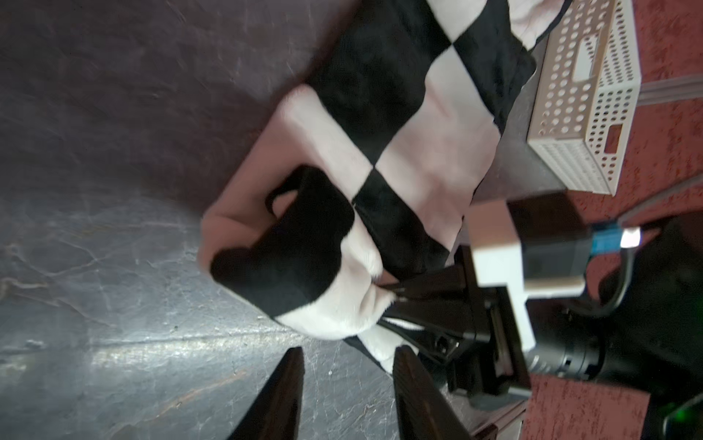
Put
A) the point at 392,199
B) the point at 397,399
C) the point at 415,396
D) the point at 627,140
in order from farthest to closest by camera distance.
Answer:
the point at 627,140
the point at 392,199
the point at 397,399
the point at 415,396

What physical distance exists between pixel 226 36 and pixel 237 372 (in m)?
0.213

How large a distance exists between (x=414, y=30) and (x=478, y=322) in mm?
224

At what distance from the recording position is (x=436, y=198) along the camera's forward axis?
0.898 feet

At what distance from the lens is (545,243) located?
0.110 metres

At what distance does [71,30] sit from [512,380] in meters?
0.290

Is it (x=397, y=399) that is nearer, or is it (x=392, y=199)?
(x=397, y=399)

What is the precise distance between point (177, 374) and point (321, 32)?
24.3 cm

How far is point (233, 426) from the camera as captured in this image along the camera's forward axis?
0.184 metres

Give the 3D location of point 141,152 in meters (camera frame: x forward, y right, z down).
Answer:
(0.134, -0.114, -0.034)

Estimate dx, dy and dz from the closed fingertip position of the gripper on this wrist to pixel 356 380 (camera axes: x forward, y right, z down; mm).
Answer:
(162, 7, 108)

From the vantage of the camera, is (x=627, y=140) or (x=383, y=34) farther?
(x=627, y=140)

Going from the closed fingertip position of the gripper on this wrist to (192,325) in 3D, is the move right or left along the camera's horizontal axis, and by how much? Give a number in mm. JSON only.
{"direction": "left", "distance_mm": 102}

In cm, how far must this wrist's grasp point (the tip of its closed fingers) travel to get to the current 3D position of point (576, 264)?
10.9

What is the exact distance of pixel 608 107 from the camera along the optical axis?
0.588m

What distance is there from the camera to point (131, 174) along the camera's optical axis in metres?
0.133

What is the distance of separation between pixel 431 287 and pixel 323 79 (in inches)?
6.63

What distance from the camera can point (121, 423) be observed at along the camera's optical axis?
0.144m

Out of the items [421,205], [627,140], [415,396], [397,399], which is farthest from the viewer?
[627,140]

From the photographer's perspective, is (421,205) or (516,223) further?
(421,205)

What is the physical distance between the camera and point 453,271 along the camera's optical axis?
19.3 cm

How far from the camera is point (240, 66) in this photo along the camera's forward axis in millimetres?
157

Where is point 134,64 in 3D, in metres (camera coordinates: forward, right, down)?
(0.128, -0.112, -0.075)

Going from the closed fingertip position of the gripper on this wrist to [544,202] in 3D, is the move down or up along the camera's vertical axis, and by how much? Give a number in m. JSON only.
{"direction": "up", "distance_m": 0.058}

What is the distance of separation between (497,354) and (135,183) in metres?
0.240

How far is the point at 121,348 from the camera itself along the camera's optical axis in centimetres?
13.9

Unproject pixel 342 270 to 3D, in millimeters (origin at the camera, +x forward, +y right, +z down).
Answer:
(154, -4, 30)
